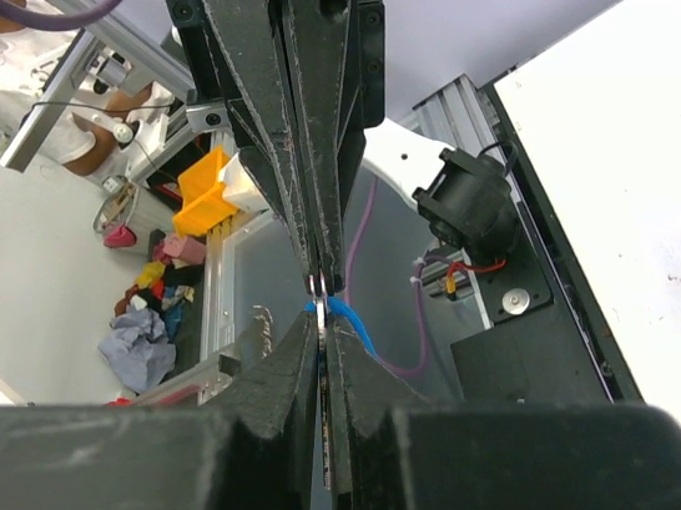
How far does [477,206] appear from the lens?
469 millimetres

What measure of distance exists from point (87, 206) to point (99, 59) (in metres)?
2.11

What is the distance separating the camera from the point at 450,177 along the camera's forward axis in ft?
1.56

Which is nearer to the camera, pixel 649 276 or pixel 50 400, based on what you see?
pixel 649 276

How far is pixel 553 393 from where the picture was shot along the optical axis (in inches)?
18.47

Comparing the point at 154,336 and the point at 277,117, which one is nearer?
the point at 277,117

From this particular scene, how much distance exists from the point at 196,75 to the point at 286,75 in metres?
0.06

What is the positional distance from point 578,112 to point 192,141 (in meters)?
1.02

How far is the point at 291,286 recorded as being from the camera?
78.5cm

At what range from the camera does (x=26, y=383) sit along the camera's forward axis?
2.01m

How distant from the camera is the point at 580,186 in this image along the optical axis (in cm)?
54.5

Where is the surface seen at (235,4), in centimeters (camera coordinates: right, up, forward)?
(-2.9, 6.9, 13.5)

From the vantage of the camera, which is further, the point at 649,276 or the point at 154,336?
the point at 154,336

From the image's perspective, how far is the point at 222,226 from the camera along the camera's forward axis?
1007 millimetres

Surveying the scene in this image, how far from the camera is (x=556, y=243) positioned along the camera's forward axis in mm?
536

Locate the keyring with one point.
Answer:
[319,303]

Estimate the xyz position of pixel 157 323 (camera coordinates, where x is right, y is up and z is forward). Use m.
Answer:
(-0.895, -0.336, 2.383)

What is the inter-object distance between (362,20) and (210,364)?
0.71 metres
